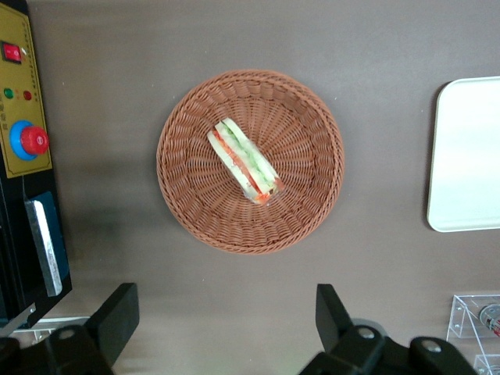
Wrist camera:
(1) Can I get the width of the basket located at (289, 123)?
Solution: Maybe 29.1 centimetres.
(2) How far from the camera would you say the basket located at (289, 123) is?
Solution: About 49.8 centimetres from the camera.
